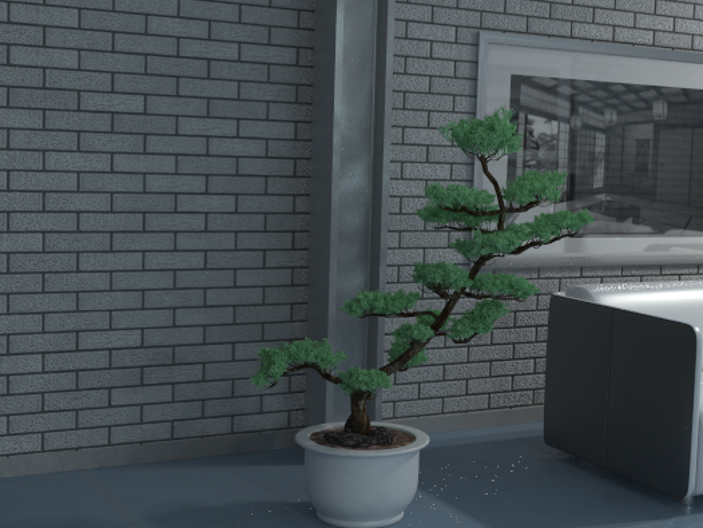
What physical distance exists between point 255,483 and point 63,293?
0.97 meters

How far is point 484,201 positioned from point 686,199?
88.5 inches

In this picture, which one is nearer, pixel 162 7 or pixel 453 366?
pixel 162 7

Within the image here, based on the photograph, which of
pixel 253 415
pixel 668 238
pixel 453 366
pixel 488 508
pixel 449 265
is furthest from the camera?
pixel 668 238

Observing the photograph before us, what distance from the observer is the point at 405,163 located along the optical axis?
194 inches

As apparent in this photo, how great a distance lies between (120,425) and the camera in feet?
14.8

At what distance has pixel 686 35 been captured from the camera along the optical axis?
5475 mm

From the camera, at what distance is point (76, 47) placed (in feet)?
14.1

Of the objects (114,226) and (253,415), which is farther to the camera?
(253,415)

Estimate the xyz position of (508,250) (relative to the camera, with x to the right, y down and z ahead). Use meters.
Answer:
(0.49, -0.04, 3.69)

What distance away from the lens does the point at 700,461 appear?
3.96 metres

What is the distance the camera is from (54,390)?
4.41 m

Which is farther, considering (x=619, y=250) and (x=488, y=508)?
(x=619, y=250)

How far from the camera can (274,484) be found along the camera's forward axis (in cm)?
430

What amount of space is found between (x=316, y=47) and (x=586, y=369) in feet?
5.26

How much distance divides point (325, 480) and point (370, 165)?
1360 mm

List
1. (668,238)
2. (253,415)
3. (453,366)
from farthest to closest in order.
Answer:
(668,238) → (453,366) → (253,415)

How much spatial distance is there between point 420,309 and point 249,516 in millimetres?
1402

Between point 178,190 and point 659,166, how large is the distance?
230cm

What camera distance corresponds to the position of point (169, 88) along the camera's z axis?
4467mm

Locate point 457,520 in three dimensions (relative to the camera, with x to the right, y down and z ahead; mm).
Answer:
(351, 847, 3898)

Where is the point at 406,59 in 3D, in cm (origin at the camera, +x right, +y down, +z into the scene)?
(23, -84, 487)

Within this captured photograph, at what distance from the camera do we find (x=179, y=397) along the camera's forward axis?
181 inches
